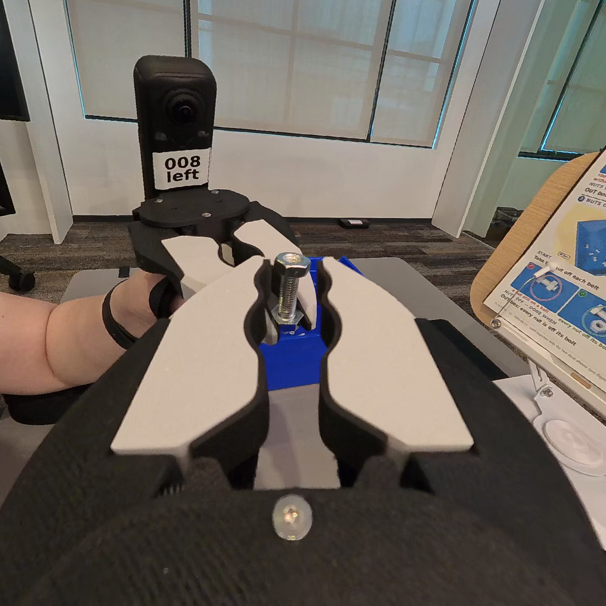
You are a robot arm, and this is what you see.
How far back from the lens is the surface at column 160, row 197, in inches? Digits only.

9.0

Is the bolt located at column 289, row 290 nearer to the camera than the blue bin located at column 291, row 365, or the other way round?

bolt

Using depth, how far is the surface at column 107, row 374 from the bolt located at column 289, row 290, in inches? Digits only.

3.1

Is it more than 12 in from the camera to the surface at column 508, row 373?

yes

